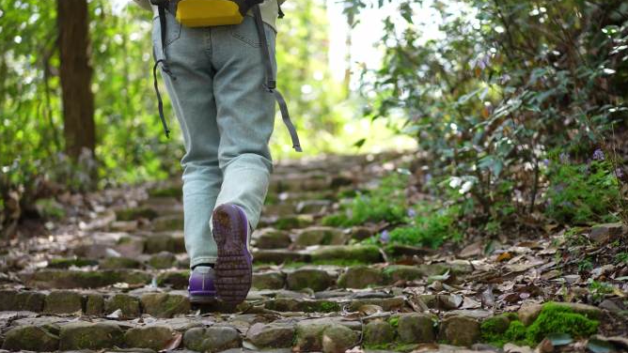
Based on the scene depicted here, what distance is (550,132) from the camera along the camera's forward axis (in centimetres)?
396

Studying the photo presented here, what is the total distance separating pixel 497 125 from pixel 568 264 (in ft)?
4.47

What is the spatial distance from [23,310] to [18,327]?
0.62 m

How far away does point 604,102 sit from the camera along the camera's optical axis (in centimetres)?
380

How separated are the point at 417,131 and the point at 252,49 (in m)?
1.77

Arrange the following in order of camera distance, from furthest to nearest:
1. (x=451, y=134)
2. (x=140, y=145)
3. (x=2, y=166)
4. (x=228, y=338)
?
(x=140, y=145), (x=2, y=166), (x=451, y=134), (x=228, y=338)

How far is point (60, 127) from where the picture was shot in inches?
313

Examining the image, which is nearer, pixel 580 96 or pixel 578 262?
pixel 578 262

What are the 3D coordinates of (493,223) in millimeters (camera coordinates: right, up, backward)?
(915, -242, -3676)

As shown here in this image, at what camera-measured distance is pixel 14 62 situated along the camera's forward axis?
742 centimetres

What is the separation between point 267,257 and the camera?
4.00 m

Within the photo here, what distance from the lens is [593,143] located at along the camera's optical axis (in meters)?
3.50

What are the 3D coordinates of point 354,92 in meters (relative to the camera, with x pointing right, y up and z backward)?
(0.27, 0.55, -4.71)

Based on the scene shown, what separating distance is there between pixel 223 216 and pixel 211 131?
56 centimetres

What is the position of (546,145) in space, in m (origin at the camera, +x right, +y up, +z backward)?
(1.24, 0.17, -3.85)

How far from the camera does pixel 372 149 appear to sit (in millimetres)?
10735

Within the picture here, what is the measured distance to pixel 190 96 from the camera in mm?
2880

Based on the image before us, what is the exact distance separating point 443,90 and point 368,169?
2.53 metres

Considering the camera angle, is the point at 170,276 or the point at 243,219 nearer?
the point at 243,219

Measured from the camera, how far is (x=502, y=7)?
12.0 feet

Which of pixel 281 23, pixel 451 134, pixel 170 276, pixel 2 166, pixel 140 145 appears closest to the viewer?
pixel 170 276

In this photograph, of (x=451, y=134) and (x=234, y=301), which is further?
(x=451, y=134)

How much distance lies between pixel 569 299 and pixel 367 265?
4.85ft
